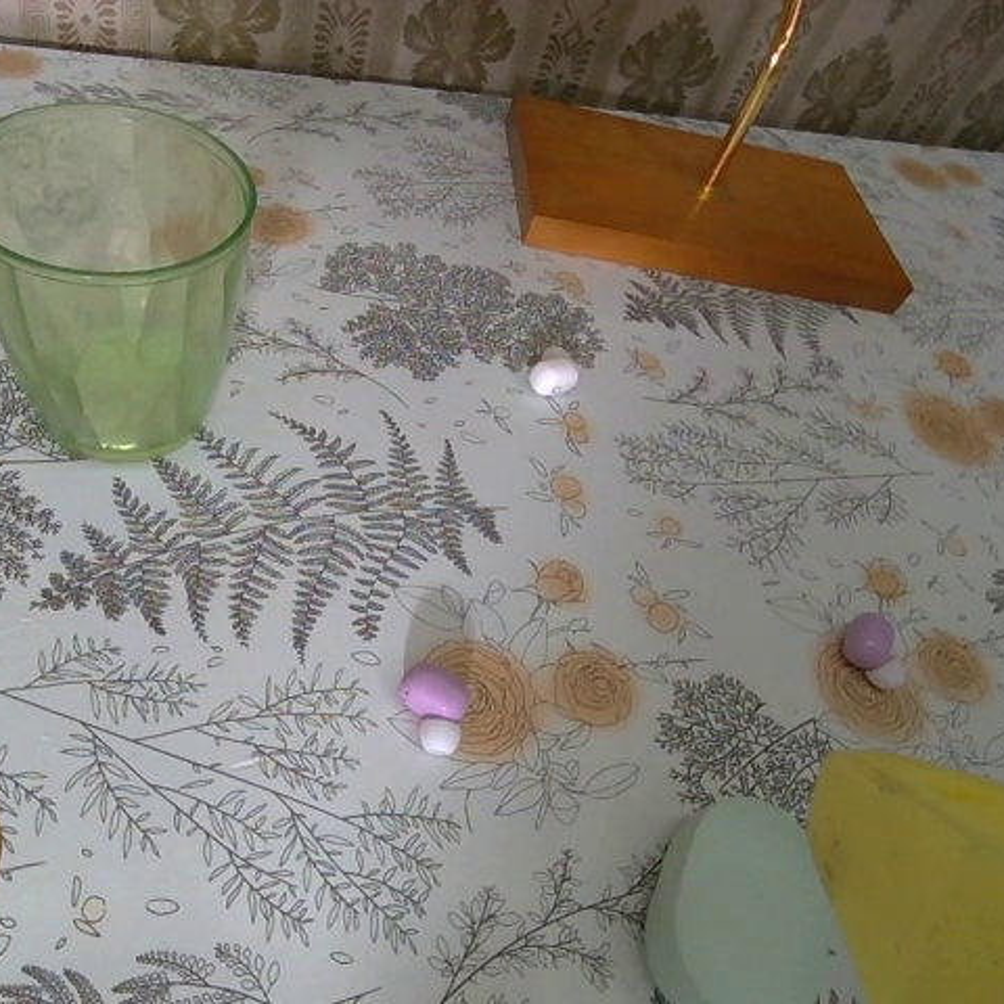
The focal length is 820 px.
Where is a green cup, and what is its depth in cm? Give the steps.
Pixel: (101, 214)
Edge pixels: (70, 105), (186, 437)
Apparent size = sqrt((186 - 70)^2 + (437 - 105)^2) = 352 px
Physical size ≈ 10.8 cm
Depth = focal length * physical size / apparent size = 820 * 10.8 / 352 = 25.2 cm
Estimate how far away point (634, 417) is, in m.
0.350
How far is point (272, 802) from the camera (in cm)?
22.7
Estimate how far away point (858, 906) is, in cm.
8.3
